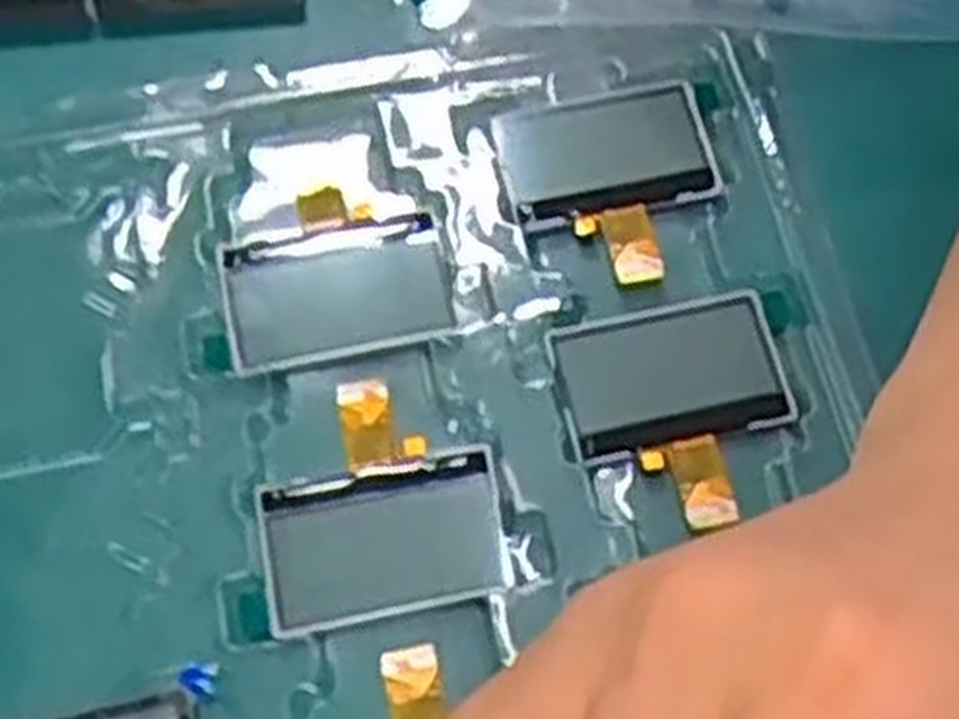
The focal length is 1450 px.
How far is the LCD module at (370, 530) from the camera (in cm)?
28.5
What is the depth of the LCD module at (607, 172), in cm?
31.9
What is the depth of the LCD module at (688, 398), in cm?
29.8
